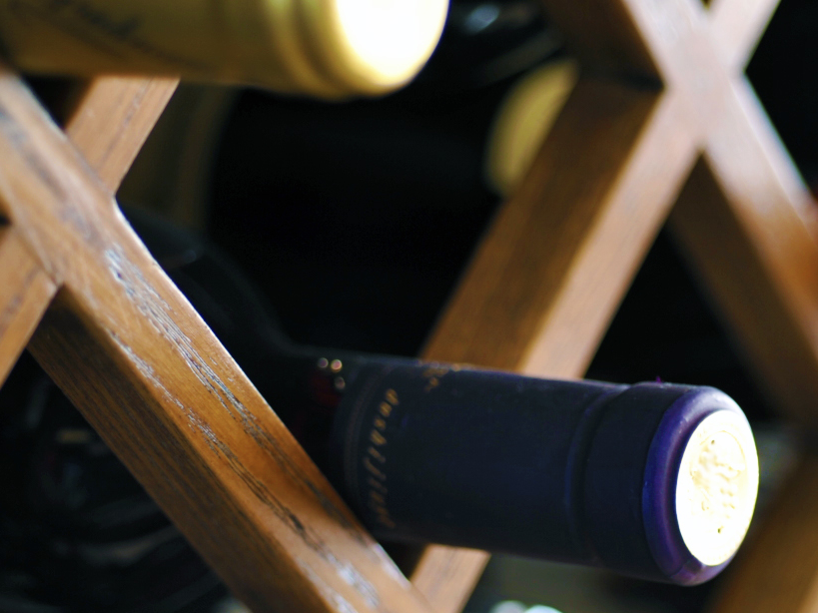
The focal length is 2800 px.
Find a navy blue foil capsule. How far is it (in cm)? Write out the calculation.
Location: (543, 464)
Endpoints: (331, 434), (751, 494)
Size in pixels = sqrt((751 - 331)^2 + (494 - 434)^2) = 424 px
True size: about 5.8 cm
Depth = focal length * true size / size in pixels = 2800 * 5.8 / 424 = 38.3 cm
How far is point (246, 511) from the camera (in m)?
0.382
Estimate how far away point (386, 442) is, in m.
0.390
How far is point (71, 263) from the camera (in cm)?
36.3
